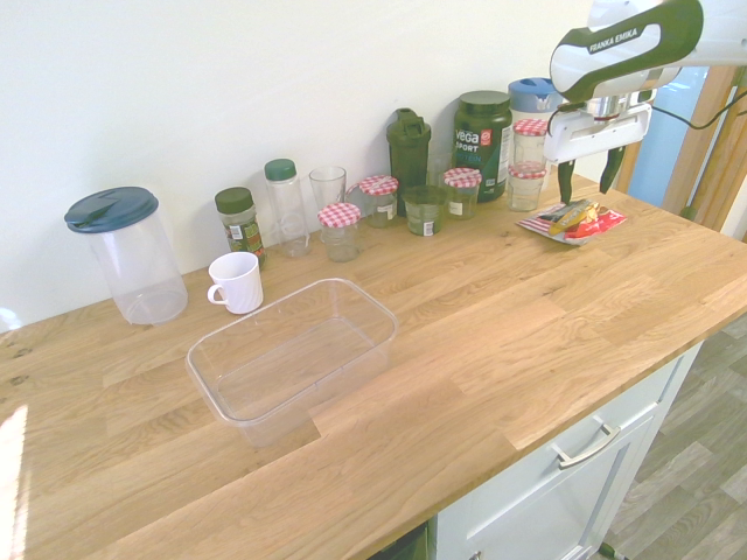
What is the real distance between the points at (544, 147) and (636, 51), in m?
0.285
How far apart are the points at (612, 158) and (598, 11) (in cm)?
26.5
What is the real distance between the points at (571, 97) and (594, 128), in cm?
16.5
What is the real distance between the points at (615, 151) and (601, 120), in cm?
9.4
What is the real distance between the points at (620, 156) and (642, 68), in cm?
35.1
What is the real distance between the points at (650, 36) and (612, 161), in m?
0.382
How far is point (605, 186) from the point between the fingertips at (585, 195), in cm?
4.2
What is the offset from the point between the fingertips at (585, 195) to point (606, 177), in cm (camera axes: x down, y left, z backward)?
-3.1, -3.5, 1.1
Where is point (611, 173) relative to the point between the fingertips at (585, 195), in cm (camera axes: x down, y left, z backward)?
-3.7, -3.6, 2.6
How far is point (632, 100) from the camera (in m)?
0.761
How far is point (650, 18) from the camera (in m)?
0.505
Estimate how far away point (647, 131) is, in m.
0.833
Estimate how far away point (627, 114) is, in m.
0.805
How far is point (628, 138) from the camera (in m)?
0.831
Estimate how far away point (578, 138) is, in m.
0.798
